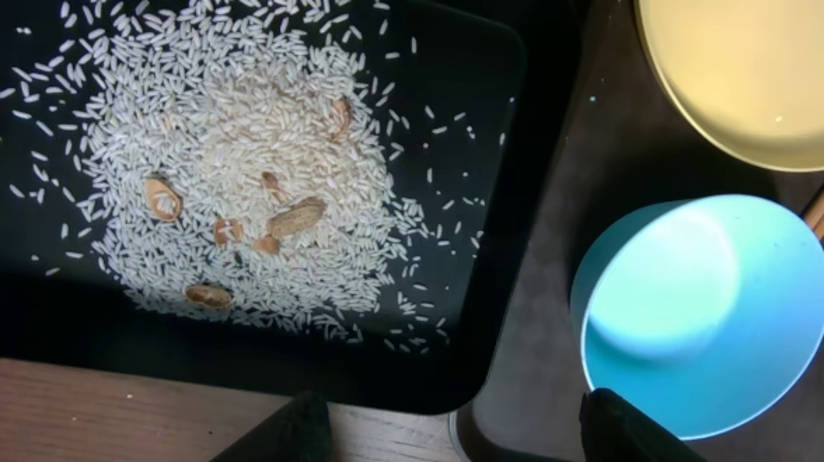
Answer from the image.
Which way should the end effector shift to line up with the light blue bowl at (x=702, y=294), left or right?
right
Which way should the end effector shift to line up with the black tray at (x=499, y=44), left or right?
right
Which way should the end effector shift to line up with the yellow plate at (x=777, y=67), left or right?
right
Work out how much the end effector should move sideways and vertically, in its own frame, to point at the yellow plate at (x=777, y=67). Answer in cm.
16.0cm right; 5.7cm up
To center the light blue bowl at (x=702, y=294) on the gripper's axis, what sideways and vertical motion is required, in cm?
13.8cm right; 5.7cm down
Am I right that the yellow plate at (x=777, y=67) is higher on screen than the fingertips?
yes
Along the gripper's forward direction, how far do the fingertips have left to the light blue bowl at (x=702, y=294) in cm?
14.2cm
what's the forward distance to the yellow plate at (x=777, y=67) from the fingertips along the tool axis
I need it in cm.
16.7cm
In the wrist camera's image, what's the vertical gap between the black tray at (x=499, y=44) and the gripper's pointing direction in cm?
6.7cm up
